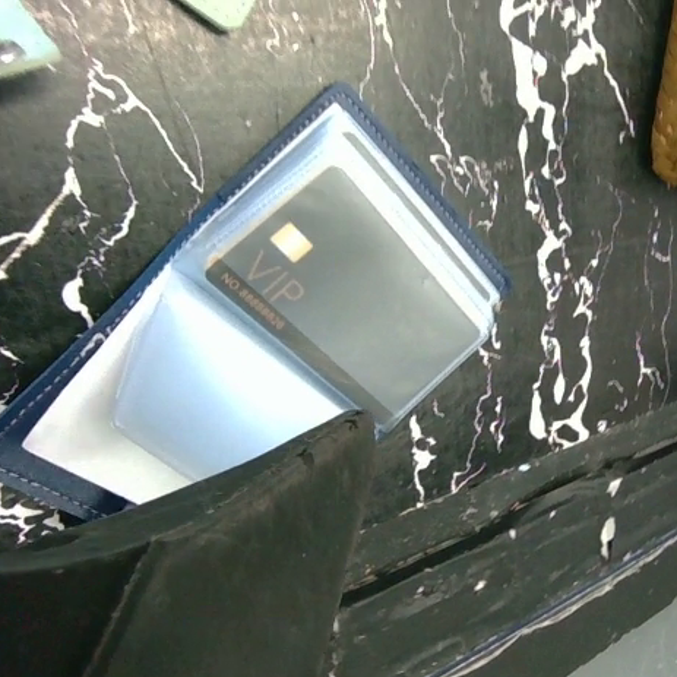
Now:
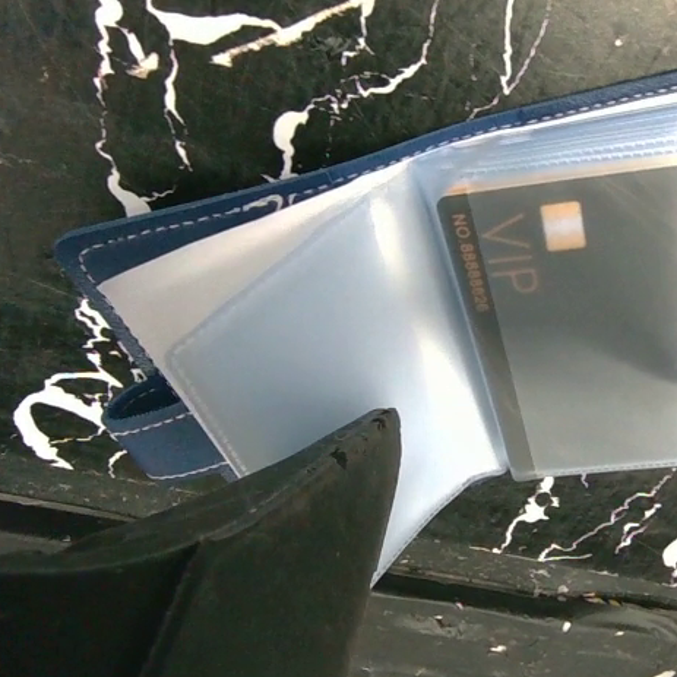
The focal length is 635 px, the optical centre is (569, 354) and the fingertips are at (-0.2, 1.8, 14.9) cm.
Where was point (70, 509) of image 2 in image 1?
out of view
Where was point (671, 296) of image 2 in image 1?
[388, 245]
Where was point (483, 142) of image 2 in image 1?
[207, 227]
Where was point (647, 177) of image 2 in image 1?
[317, 183]
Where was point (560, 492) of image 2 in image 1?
[429, 431]
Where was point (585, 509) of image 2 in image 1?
[455, 433]
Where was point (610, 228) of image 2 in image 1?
[320, 226]
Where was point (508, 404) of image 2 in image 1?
[341, 378]
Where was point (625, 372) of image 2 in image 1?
[395, 309]
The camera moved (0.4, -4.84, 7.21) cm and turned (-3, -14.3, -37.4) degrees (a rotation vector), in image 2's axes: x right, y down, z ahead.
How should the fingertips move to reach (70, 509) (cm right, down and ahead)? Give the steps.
In image 1: out of view, so can't triangulate
Depth: about 18.7 cm
Right of the camera: about -14.9 cm
Down from the camera: about 4.7 cm
Offset = (right, down, depth) - fingertips = (-14.9, 4.7, 18.7) - (-0.2, 1.8, 14.9) = (-14.7, 2.9, 3.8) cm
Between the fingers? no
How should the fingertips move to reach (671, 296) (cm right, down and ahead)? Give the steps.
In image 1: (388, 245)
Lens distortion: small
With the camera's turn undone = (388, 245) rotated by (3, 14.3, 37.4) degrees = (651, 178)
Disparity in y = 178 - 296 = -118 px
Pixels from centre = 178 - 354 = -176 px
Depth = (focal length * move down - pixels from centre * move ahead) / disparity = (635 * (-4.84) - (-176) * 7.21) / (-118) = (-3073.4 - (-1268.96)) / (-118) = -1804.44 / (-118) = 15.3 cm
Right of the camera = (x - centre x) * depth / focal length = (671 - 569) * 15.3 / 635 = 2.5 cm
Down from the camera = (y - centre y) * depth / focal length = (296 - 354) * 15.3 / 635 = -1.4 cm
Offset = (right, down, depth) - fingertips = (2.5, -1.4, 15.3) - (-0.2, 1.8, 14.9) = (2.7, -3.2, 0.4) cm
Between the fingers? no
